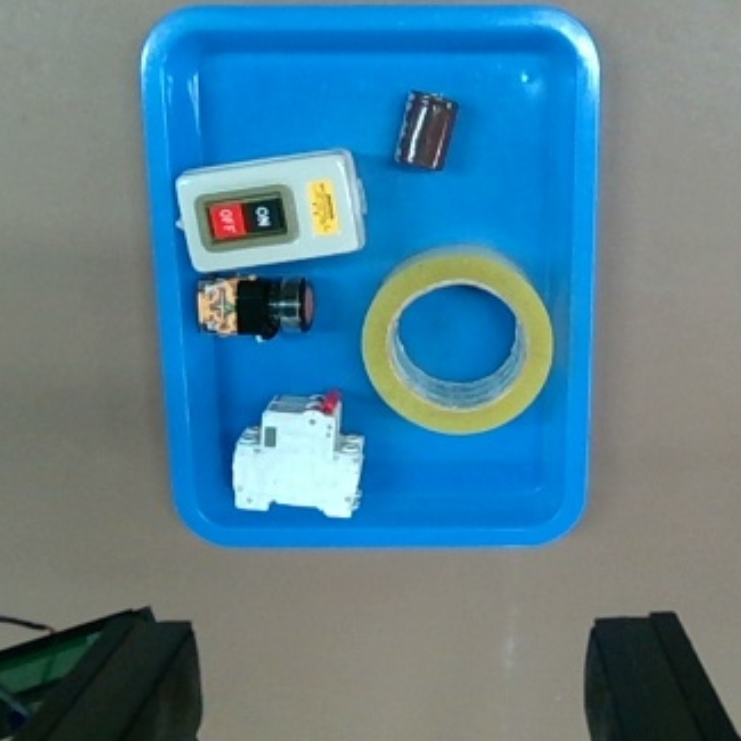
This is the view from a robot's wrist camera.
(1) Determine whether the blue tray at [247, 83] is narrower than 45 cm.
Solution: Yes.
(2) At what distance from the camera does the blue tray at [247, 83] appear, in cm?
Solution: Roughly 53.2 cm.
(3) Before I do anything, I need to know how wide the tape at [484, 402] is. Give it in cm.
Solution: Roughly 11.1 cm.
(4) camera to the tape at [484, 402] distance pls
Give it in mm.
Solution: Roughly 536 mm.
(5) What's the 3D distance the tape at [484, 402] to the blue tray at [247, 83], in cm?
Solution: Roughly 24.0 cm.
